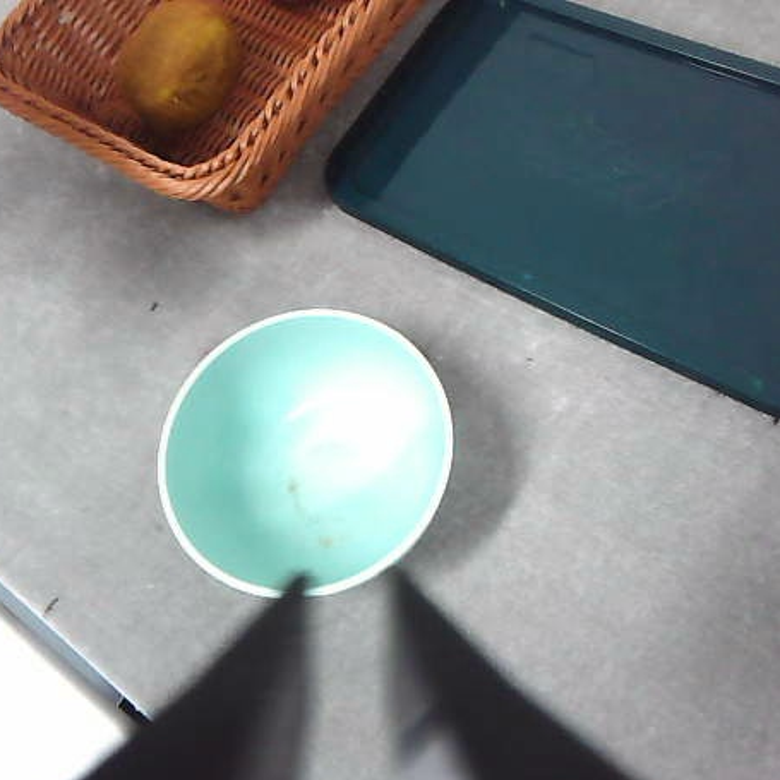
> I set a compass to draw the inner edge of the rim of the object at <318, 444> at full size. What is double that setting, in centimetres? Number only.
11.2
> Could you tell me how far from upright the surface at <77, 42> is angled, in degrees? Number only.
19
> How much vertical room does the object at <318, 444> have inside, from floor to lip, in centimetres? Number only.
5.1
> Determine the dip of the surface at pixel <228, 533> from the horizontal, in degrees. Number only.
65
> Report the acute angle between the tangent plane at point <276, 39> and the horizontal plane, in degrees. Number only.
2
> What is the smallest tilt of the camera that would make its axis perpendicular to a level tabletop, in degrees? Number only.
25
